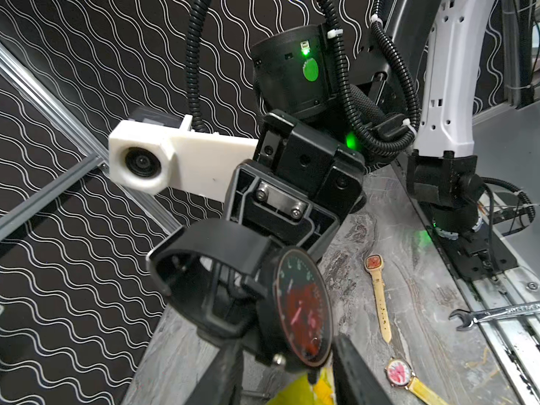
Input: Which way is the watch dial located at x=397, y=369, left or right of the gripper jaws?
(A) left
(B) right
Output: B
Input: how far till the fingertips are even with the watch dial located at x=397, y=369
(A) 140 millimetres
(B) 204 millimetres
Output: A
